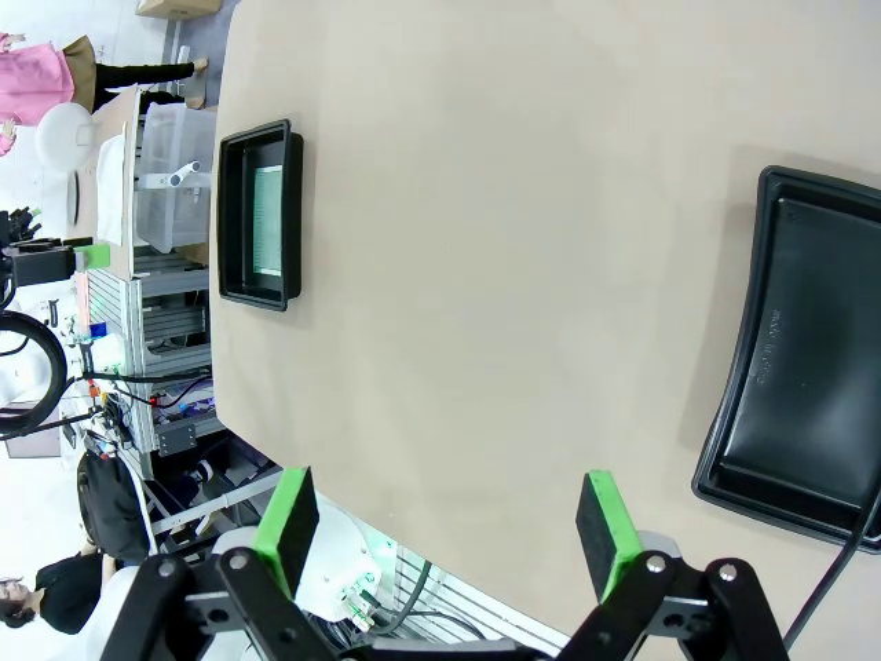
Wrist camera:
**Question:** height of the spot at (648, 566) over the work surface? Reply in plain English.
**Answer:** It's 217 mm up.

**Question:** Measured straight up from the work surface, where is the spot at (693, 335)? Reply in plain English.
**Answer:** Its height is 0 mm.

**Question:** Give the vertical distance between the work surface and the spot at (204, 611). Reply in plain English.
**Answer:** Its height is 279 mm.

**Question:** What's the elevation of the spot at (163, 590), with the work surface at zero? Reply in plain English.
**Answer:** It's 286 mm up.

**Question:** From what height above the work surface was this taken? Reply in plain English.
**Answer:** It's 306 mm up.

